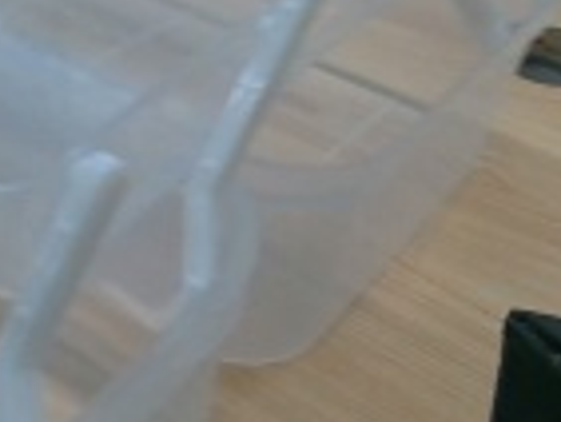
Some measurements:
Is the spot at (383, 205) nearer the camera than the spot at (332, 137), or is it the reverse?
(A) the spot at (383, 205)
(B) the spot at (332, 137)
A
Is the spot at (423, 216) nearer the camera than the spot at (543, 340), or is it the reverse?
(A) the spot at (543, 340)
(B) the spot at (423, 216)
A
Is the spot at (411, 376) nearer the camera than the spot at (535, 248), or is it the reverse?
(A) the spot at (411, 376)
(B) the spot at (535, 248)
A
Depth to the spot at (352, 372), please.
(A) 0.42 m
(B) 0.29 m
B
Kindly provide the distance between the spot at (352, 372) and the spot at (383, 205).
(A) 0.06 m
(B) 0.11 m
A
